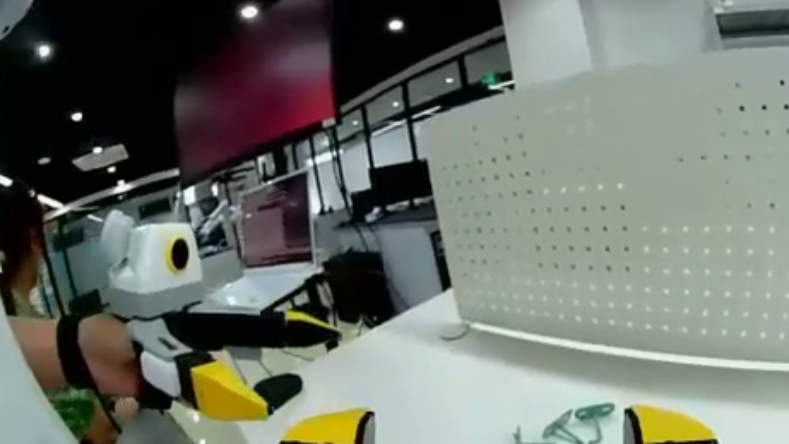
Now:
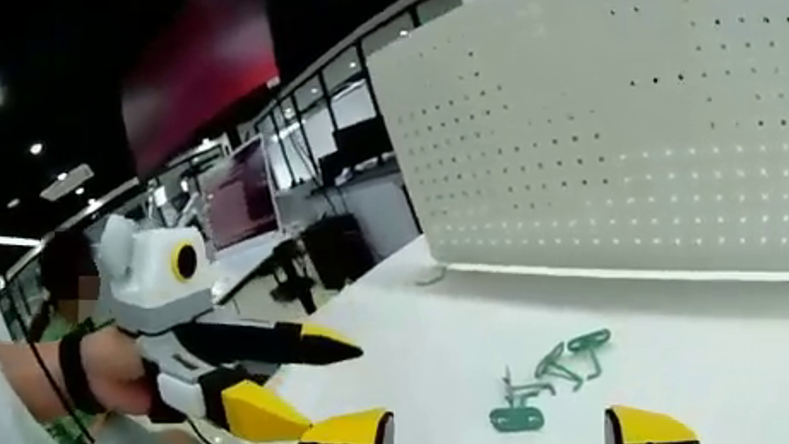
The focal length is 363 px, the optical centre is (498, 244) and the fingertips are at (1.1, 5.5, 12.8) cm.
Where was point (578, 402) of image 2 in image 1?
out of view
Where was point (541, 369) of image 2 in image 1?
[549, 431]
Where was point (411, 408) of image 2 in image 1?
out of view
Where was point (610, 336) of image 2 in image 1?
[613, 409]
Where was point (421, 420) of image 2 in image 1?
out of view
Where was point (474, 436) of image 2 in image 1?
out of view
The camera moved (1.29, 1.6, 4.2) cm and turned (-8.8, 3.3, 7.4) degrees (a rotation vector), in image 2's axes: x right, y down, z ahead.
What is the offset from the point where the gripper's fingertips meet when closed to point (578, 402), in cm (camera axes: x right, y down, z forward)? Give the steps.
In image 1: out of view, so can't triangulate
Estimated depth: about 28.3 cm
Right of the camera: about 6.8 cm
Down from the camera: about 13.4 cm
From the fingertips = (right, down, depth) - fingertips = (6.8, 13.4, 28.3) - (1.1, 5.5, 12.8) = (5.7, 7.9, 15.5) cm
Between the fingers? no
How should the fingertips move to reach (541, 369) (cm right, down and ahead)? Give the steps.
In image 1: (549, 431)
Lens distortion: too large to triangulate
Estimated depth: about 32.0 cm
Right of the camera: about 4.0 cm
Down from the camera: about 11.6 cm
From the fingertips = (right, down, depth) - fingertips = (4.0, 11.6, 32.0) - (1.1, 5.5, 12.8) = (2.9, 6.1, 19.2) cm
Between the fingers? no
